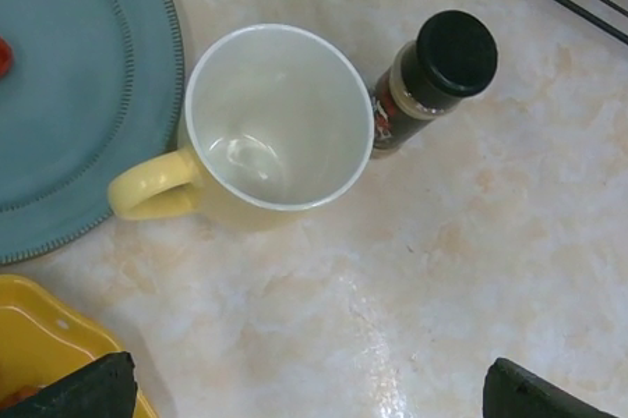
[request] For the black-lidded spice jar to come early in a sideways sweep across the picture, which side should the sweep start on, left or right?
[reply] Right.
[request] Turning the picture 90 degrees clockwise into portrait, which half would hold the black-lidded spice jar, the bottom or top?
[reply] Bottom.
